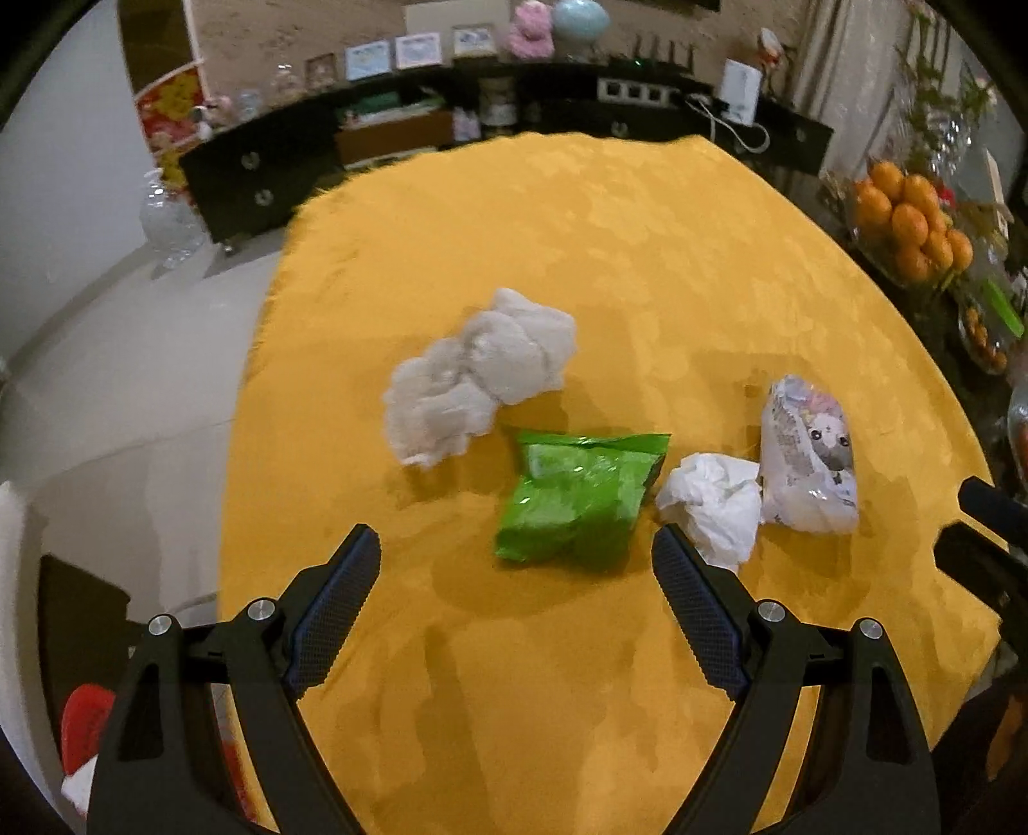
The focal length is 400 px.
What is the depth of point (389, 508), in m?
0.157
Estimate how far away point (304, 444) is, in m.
0.174
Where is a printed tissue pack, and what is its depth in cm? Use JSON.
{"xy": [809, 454], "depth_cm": 12.7}
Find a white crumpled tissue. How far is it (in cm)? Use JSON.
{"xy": [714, 503], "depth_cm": 12.9}
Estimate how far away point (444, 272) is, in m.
0.241
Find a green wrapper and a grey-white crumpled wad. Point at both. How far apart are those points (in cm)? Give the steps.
Green wrapper: pixel (579, 496), depth ≈ 14.1 cm
Grey-white crumpled wad: pixel (478, 383), depth ≈ 15.4 cm
Gap across the image ≈ 5.6 cm
Depth gap = 15.4 - 14.1 = 1.3 cm
Straight-line distance = √(gap across the image² + depth gap²) = √(5.6² + 1.3²) = 5.7 cm
